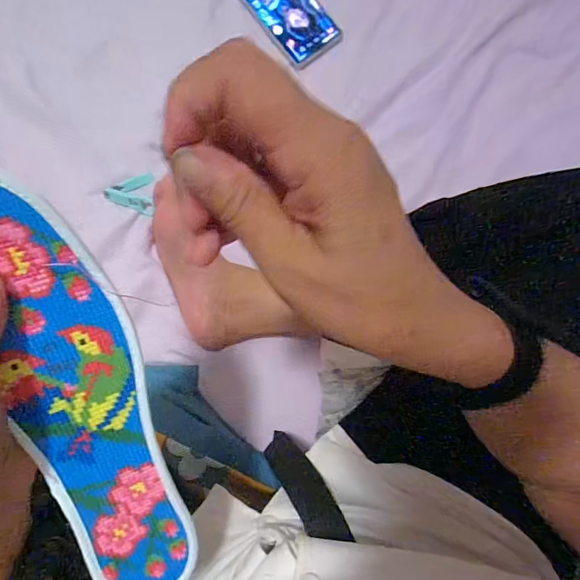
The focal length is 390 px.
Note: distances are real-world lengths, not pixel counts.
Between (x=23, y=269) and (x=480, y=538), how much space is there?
12.97 inches

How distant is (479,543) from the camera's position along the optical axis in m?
0.270

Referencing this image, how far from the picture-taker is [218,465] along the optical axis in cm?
39.6

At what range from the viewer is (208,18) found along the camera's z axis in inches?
21.92

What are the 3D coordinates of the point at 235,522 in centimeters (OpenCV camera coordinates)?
(-4.3, 18.4, 28.1)

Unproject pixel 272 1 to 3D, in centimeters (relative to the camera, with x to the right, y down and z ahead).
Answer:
(-3.1, -37.7, 57.3)

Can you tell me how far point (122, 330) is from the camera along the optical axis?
18.4cm

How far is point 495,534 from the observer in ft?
0.905

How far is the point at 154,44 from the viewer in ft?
1.797

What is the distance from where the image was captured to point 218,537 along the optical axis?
10.92 inches

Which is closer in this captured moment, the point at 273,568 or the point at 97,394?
the point at 97,394

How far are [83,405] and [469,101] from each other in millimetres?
594

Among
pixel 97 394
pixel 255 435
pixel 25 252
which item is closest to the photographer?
pixel 25 252

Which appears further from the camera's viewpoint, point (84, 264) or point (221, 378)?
point (221, 378)

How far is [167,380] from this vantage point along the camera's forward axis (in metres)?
0.447

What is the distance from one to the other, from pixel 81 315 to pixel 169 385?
0.292m

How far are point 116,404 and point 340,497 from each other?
208 mm

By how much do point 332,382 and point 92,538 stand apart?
0.836 ft

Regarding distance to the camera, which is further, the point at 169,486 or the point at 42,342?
the point at 169,486

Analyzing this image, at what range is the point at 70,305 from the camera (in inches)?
6.80

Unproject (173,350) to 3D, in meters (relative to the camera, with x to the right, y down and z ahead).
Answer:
(-0.147, 0.079, 0.463)

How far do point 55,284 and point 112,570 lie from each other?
0.536ft

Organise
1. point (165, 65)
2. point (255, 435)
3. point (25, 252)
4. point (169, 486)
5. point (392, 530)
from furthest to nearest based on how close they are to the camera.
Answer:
point (165, 65)
point (255, 435)
point (392, 530)
point (169, 486)
point (25, 252)
